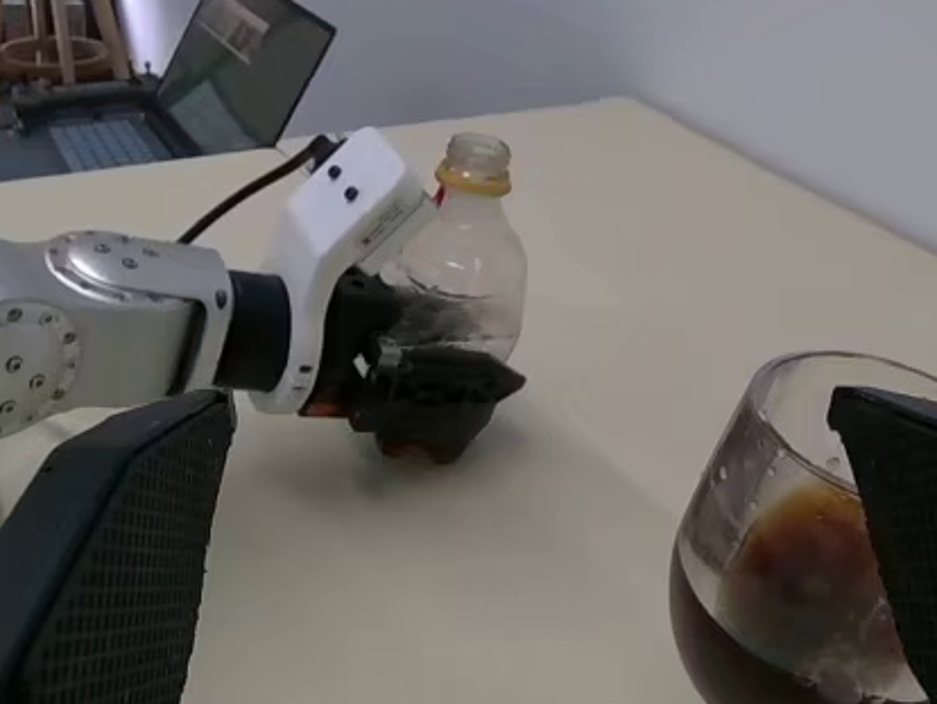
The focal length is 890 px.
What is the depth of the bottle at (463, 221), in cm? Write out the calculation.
Actual size: about 9.4 cm
Edges: (448, 345), (474, 134)
Size in pixels = sqrt((474 - 448)^2 + (345 - 134)^2) = 213 px
Depth = focal length * actual size / size in pixels = 890 * 9.4 / 213 = 39.3 cm
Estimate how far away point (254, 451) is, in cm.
42.6
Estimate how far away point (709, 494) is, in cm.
20.7
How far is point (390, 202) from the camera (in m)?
0.324
